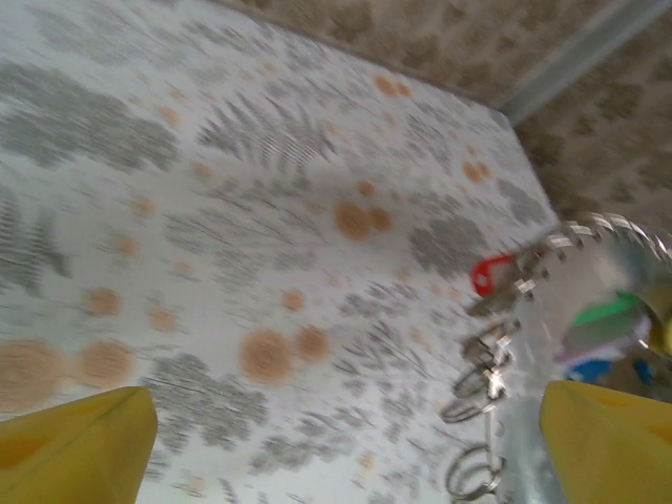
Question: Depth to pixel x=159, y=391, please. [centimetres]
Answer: 25.5cm

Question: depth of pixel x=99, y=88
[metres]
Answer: 0.324m

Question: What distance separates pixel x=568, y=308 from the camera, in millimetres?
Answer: 152mm

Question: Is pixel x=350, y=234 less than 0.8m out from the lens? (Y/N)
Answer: Y

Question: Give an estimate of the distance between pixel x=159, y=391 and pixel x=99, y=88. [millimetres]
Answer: 242mm

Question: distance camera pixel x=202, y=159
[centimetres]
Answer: 35.0cm

